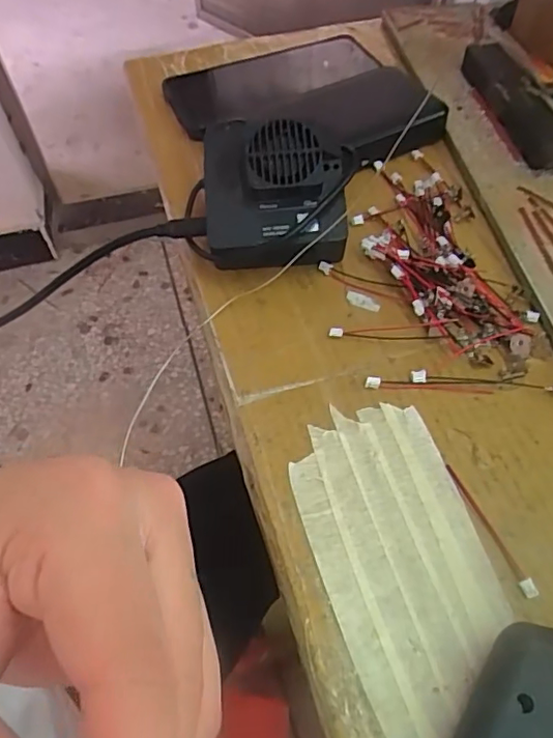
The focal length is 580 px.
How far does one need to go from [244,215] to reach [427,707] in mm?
245

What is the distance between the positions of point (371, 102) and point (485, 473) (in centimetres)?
27.8

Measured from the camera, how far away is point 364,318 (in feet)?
1.052

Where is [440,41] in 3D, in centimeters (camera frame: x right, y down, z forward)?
(14.1, -28.1, 49.5)

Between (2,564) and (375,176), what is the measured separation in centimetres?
34.9

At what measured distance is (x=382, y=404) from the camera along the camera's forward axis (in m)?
0.285

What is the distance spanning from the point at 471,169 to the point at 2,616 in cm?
37.0

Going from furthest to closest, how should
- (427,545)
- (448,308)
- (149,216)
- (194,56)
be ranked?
1. (149,216)
2. (194,56)
3. (448,308)
4. (427,545)

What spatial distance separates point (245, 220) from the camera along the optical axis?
0.315 meters

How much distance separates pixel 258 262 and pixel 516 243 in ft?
0.505

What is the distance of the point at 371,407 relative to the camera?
0.285 m

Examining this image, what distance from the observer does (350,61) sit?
19.92 inches

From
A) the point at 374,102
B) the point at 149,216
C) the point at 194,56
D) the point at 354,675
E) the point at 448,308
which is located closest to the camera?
the point at 354,675

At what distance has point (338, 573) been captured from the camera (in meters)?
0.237

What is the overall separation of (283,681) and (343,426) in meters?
0.767

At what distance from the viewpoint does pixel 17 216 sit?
4.492 feet

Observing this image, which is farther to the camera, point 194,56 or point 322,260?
point 194,56

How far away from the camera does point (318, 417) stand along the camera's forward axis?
11.18 inches

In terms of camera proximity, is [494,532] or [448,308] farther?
[448,308]

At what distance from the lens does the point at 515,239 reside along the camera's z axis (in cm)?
34.2

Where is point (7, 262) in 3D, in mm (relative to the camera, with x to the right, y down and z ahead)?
(-649, -257, 1423)

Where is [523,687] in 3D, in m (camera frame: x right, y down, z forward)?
(0.082, 0.106, 0.188)

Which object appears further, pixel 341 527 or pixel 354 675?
pixel 341 527
